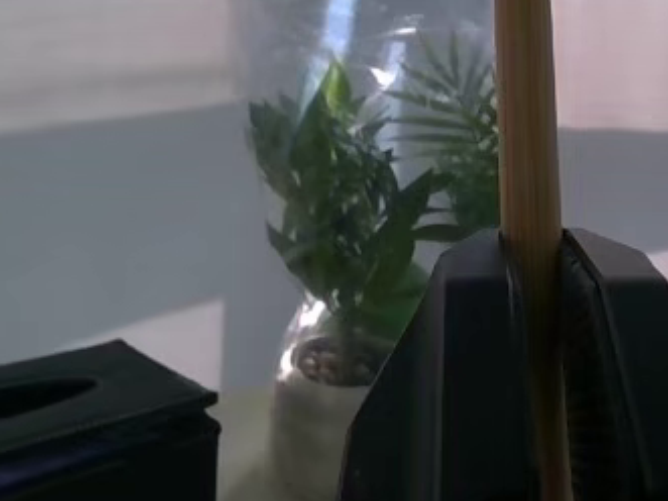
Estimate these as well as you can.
1. Find the depth of pixel (386, 205).
A: 77.8cm B: 51.2cm
B
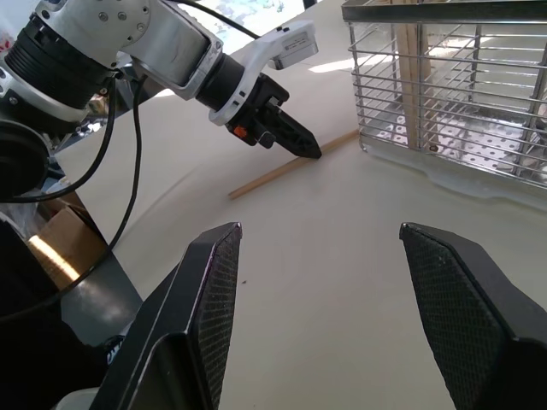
2. Find the depth of pixel (120, 20).
A: 16.7cm B: 24.0cm
B
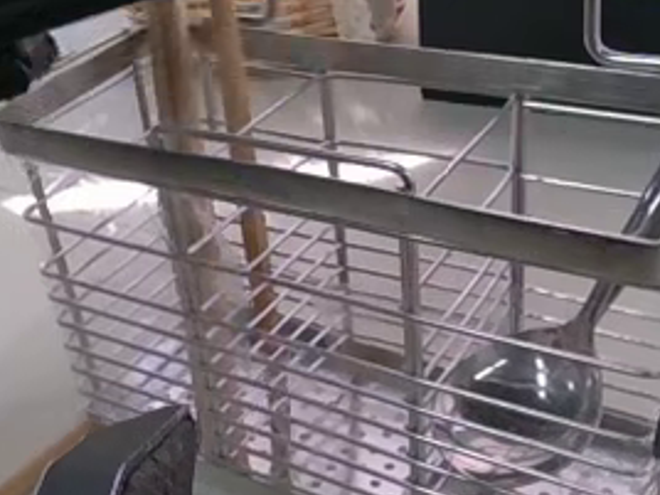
3. Find the depth of pixel (555, 94).
A: 26.8cm B: 14.2cm
A
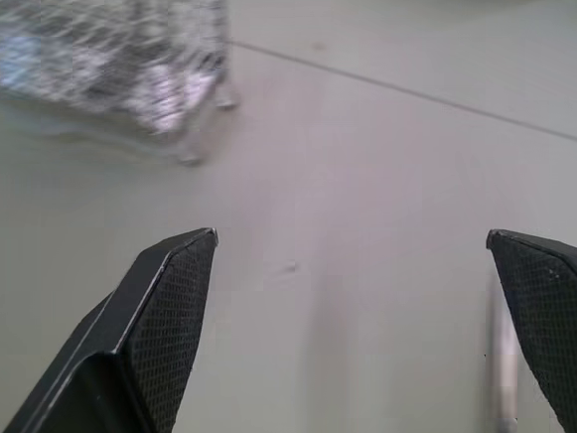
4. Find the depth of pixel (474, 390).
A: 16.3cm B: 9.2cm
A
